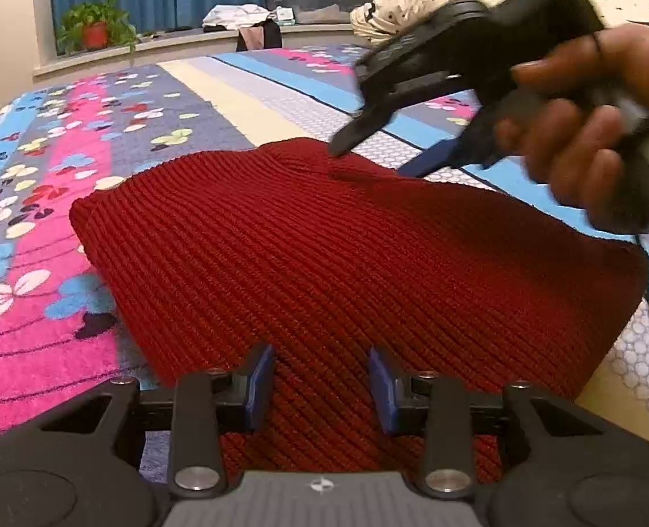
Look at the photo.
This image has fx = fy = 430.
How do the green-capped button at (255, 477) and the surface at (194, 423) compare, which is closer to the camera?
I'd need a view that shows the green-capped button, and this one doesn't.
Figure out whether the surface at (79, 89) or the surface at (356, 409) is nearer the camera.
The surface at (356, 409).
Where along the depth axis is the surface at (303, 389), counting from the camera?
157 millimetres.
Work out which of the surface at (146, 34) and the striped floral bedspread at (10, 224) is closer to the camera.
The striped floral bedspread at (10, 224).
